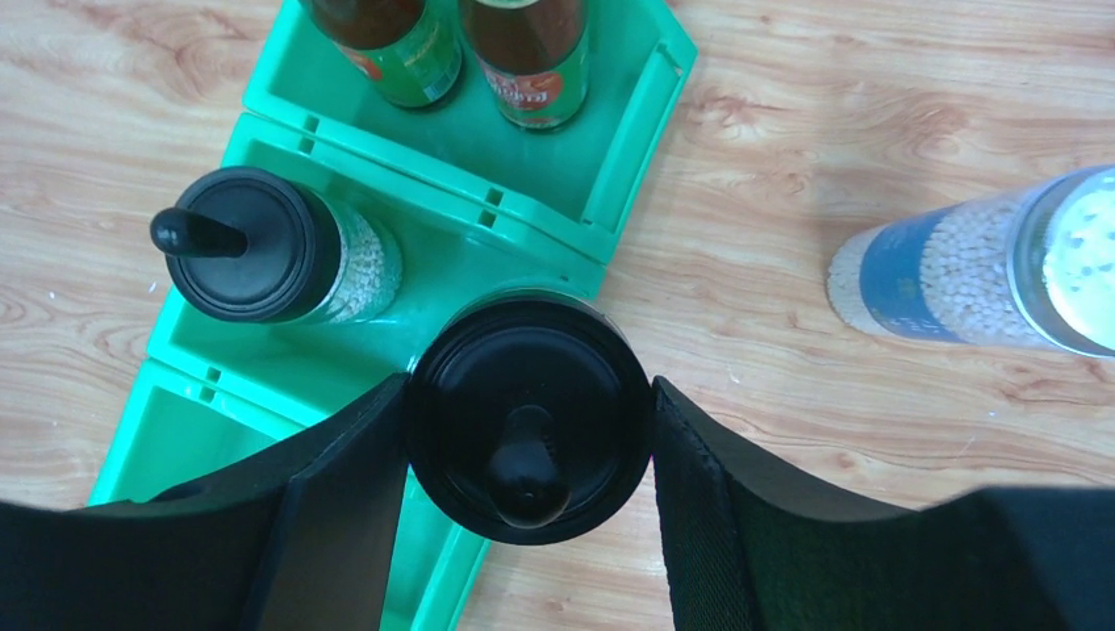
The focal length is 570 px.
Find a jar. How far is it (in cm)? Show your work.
Position in the image: (276, 257)
Edge pixels: (274, 323), (278, 177)
Size in pixels = sqrt((278 - 274)^2 + (323 - 177)^2) = 146 px
Real size ≈ 5.7 cm
Distance = focal length * real size / size in pixels = 570 * 5.7 / 146 = 22.3 cm
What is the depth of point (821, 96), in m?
0.31
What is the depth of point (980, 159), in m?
0.31
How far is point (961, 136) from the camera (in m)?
0.31
